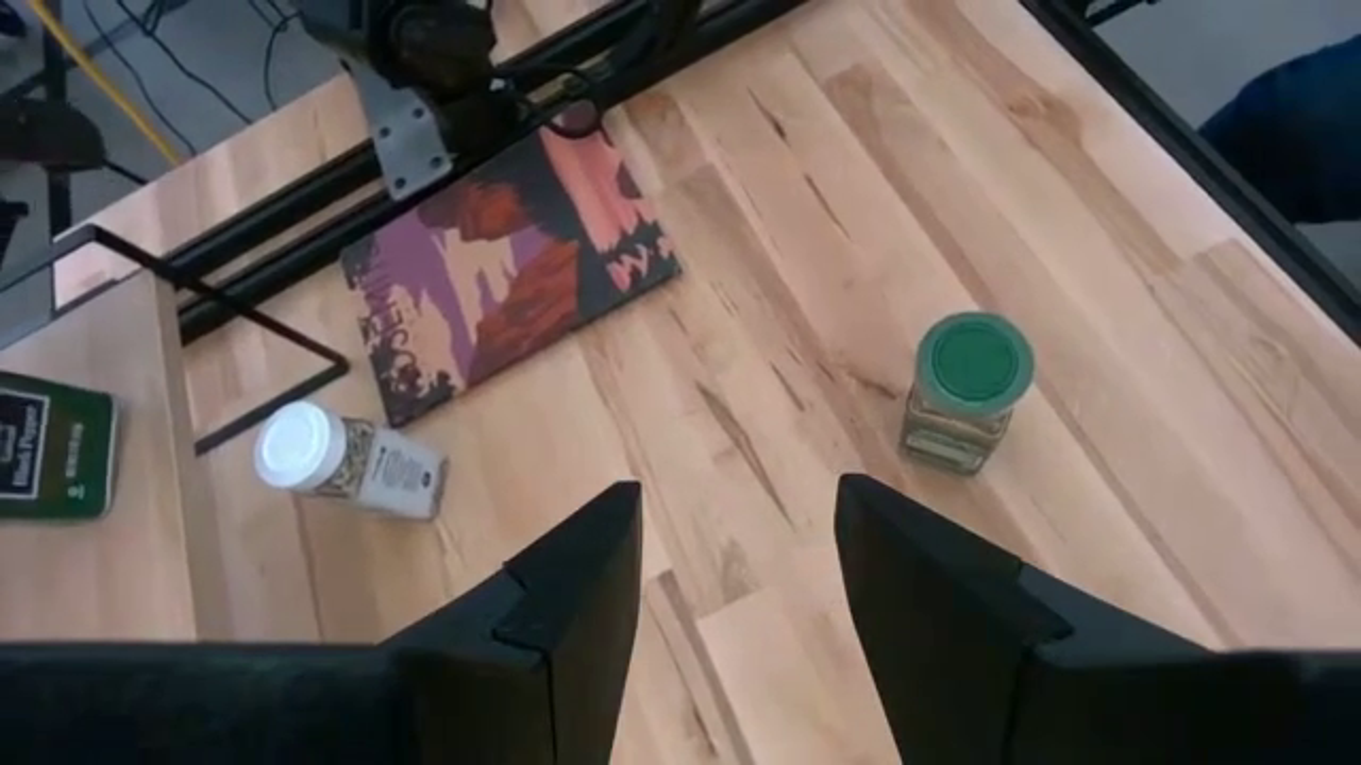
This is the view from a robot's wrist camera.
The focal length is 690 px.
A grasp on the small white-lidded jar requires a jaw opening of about 42 mm.
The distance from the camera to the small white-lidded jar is 336 mm.
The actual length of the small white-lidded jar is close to 108 mm.
